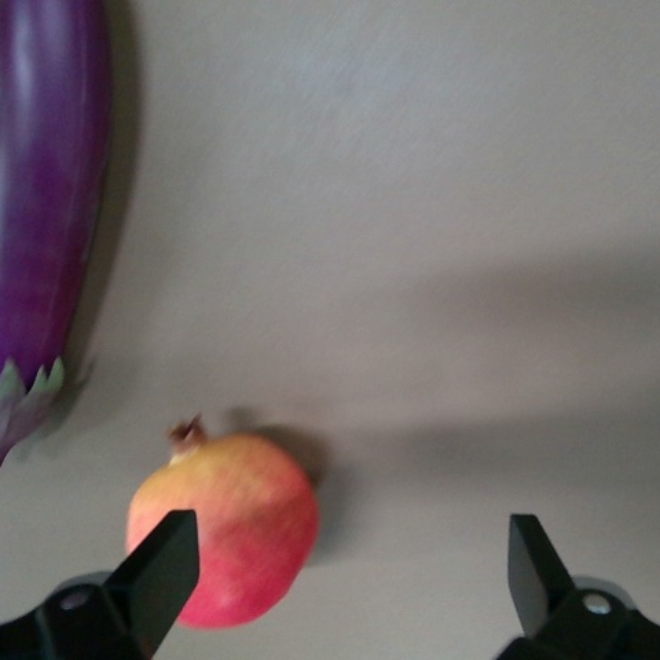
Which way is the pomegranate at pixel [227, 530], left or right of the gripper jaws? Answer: left
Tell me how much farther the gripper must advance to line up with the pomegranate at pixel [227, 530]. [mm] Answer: 33 millimetres
